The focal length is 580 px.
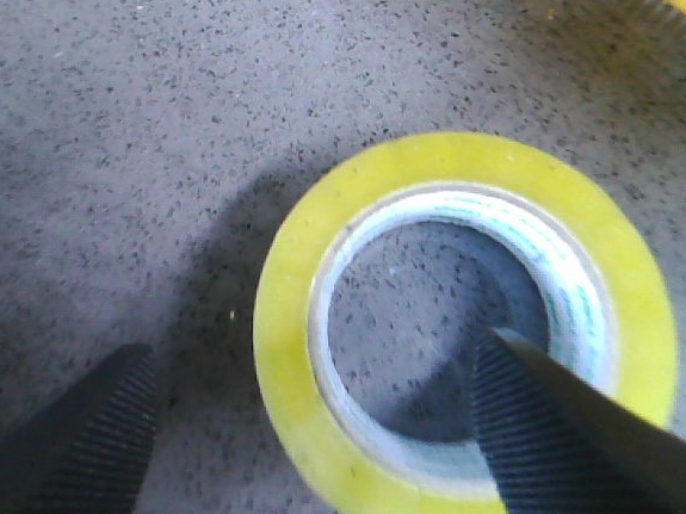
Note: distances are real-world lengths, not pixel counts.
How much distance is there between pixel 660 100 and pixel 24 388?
25.5 centimetres

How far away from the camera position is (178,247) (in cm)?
22.1

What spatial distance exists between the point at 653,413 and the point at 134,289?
0.17m

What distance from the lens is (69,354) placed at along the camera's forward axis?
21.3 centimetres

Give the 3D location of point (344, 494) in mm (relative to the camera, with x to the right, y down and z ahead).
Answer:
(0, 61, 155)

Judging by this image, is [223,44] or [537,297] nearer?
[537,297]

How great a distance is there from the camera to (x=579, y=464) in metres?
0.08

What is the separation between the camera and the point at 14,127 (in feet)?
0.76

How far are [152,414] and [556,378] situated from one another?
7.3 centimetres

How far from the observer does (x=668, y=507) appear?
0.07 m

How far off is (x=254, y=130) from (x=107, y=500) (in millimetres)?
160

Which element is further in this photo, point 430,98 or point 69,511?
point 430,98

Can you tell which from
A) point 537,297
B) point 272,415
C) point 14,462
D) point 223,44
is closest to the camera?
point 14,462

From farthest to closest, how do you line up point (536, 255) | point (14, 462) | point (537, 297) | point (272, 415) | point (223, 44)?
1. point (223, 44)
2. point (537, 297)
3. point (536, 255)
4. point (272, 415)
5. point (14, 462)

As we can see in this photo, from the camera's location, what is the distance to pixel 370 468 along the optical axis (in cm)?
15.7

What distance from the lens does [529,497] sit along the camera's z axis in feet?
0.31

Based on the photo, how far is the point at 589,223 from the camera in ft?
0.54

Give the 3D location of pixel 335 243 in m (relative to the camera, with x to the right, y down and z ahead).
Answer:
(-0.002, -0.004, 0.167)

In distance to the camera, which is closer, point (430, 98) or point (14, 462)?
point (14, 462)

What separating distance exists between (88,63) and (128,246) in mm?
78

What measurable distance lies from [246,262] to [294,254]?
0.06 m

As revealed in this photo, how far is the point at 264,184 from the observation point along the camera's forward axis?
22.4 cm

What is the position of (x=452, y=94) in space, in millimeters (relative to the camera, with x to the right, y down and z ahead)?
(43, -63, 226)
